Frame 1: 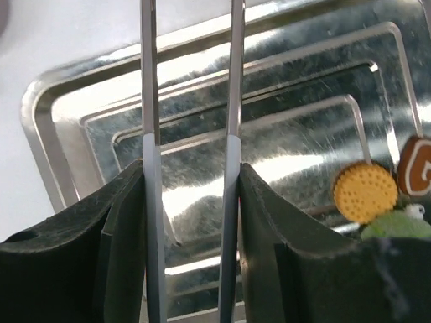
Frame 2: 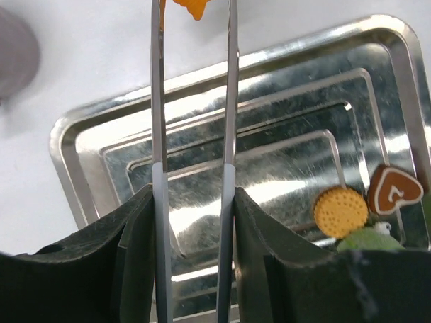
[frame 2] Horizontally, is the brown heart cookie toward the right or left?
right
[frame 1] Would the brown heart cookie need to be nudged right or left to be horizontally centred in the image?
left
